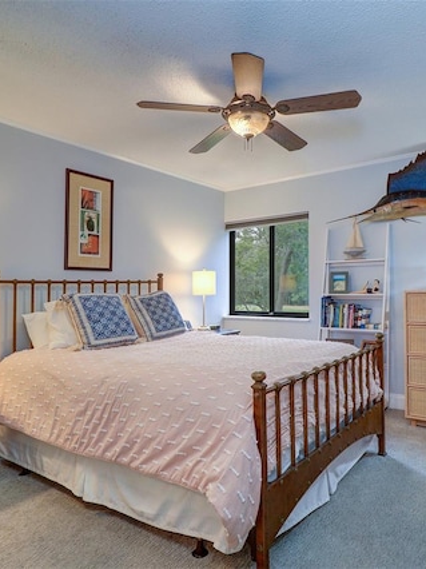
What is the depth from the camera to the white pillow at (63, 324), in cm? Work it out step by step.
Opposite edges: (60, 299), (64, 349)
True size across the line of sight: about 36.1 cm
Apparent size = sqrt((64 - 60)^2 + (349 - 299)^2) = 50 px
Focal length: about 400 px
Distance from the camera = focal length * true size / apparent size = 400 * 36.1 / 50 = 288.8 cm
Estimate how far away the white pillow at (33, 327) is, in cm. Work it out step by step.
Opposite edges: (35, 312), (35, 348)
True size across the line of sight: about 27.2 cm
Apparent size = 348 - 312 = 36 px
Distance from the camera = focal length * true size / apparent size = 400 * 27.2 / 36 = 302.2 cm
